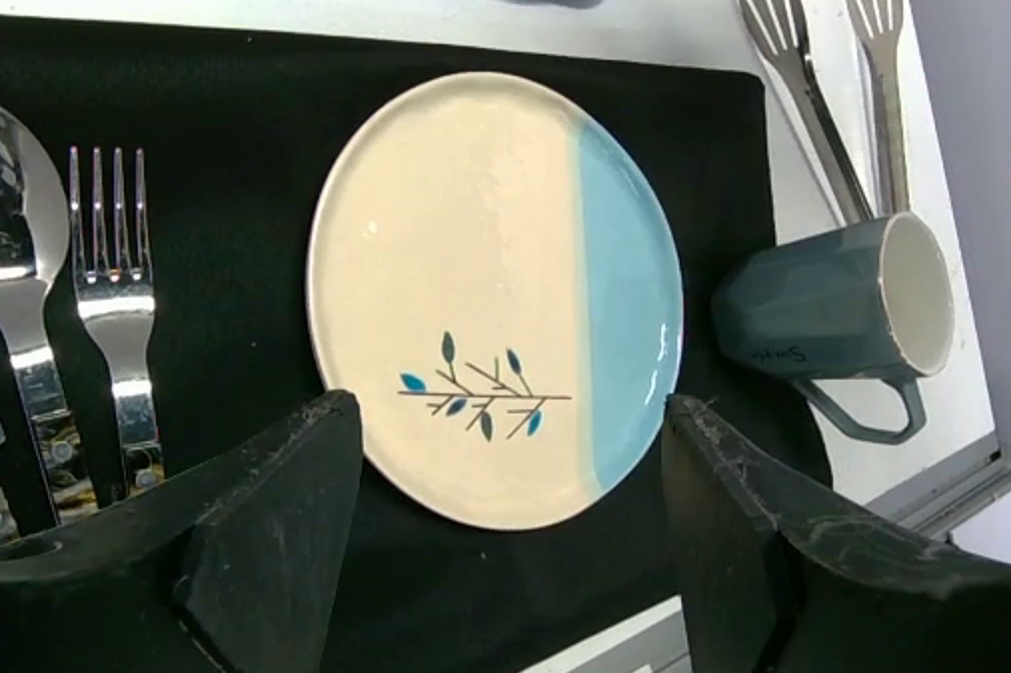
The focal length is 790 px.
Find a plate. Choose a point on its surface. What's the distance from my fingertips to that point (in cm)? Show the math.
Where the fingertips would meet: pixel (507, 411), depth ≈ 14.9 cm
Plate: pixel (492, 278), depth ≈ 36.1 cm
Forward = object depth − fingertip depth = 36.1 − 14.9 = 21.2 cm
Right of the fingertips ≈ -1.5 cm
Down from the fingertips ≈ -3.7 cm
Total distance = √(forward² + right² + down²) = √(21.2² + (-1.5)² + (-3.7)²) = 21.6 cm
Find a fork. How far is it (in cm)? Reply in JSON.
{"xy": [110, 296], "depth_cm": 26.3}
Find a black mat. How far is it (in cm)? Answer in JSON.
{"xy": [212, 76], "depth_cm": 29.6}
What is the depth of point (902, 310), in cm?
38.5
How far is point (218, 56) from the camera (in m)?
0.30
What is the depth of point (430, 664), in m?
0.33
